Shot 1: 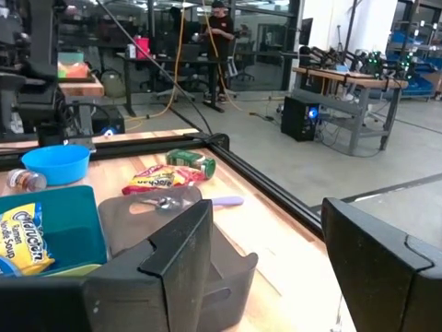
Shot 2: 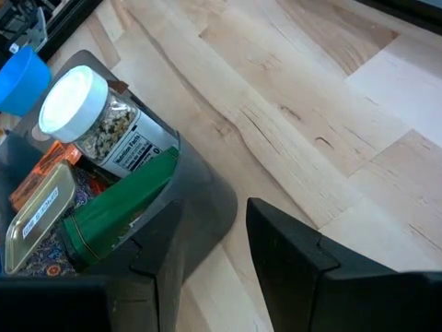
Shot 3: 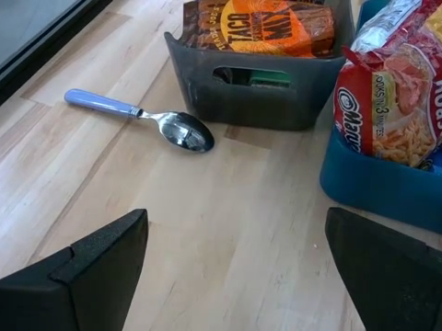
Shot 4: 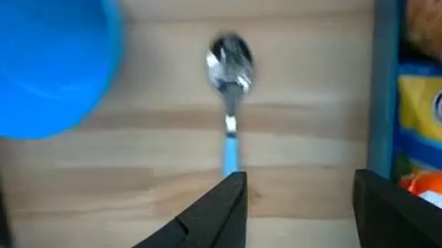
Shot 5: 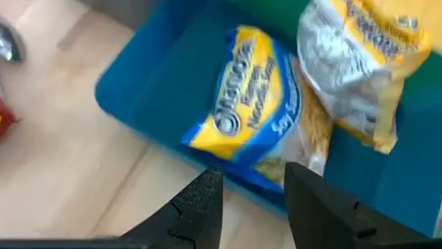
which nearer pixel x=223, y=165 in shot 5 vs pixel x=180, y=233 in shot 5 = Pixel x=180, y=233 in shot 5
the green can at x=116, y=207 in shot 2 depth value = 0.15 m
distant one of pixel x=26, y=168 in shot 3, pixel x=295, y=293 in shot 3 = Pixel x=26, y=168 in shot 3
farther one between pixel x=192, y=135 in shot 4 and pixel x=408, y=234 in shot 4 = Pixel x=192, y=135 in shot 4
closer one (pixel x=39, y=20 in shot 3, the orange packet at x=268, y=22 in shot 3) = The orange packet at x=268, y=22 in shot 3
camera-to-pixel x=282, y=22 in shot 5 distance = 0.30 m
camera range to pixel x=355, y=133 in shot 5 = 0.24 m
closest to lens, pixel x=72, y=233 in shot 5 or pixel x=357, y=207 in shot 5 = Pixel x=357, y=207 in shot 5
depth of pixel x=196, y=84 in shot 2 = 0.28 m
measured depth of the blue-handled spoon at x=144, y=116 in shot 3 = 0.27 m
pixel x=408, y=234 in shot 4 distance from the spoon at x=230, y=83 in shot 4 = 0.19 m
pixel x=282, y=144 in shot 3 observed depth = 0.26 m
